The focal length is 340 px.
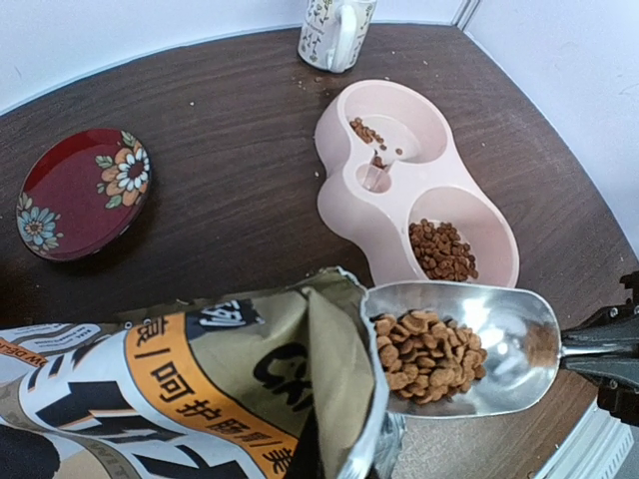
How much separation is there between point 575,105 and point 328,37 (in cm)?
50.7

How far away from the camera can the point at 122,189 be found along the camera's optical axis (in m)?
0.287

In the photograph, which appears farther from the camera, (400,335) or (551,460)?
(551,460)

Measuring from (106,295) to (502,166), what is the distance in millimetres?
513

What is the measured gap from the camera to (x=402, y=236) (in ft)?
0.923

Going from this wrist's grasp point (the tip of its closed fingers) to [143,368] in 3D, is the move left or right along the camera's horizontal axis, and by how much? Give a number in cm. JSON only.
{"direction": "left", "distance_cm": 6.0}

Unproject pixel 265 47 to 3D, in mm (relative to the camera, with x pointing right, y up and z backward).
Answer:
(-93, 298, -429)

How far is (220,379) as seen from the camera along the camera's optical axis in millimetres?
89

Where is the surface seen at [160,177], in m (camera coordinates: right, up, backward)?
(-0.173, 0.074, -0.311)

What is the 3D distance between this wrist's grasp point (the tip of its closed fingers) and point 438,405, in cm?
6.5

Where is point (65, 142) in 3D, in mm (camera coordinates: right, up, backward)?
(-290, 118, -279)

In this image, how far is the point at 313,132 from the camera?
1.231ft

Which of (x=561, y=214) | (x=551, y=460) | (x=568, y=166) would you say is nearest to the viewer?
(x=551, y=460)

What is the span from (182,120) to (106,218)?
147 mm

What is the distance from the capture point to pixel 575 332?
134mm

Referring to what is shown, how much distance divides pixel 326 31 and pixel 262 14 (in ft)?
0.556

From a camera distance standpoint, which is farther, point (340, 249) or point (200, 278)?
point (340, 249)

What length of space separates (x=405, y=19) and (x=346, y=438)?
750mm

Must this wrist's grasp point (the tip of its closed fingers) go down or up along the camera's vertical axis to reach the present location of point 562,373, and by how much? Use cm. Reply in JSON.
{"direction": "down", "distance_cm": 9.8}

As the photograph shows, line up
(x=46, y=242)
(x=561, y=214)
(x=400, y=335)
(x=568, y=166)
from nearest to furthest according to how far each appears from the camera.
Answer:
(x=400, y=335) < (x=46, y=242) < (x=561, y=214) < (x=568, y=166)

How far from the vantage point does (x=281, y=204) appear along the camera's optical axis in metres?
0.328

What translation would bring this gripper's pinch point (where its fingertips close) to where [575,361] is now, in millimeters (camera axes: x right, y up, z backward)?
(122, -3, -36)

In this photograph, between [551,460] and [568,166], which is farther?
[568,166]

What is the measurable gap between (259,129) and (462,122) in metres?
0.300

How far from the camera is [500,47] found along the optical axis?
597mm

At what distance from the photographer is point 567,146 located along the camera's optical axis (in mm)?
524

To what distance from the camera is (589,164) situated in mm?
504
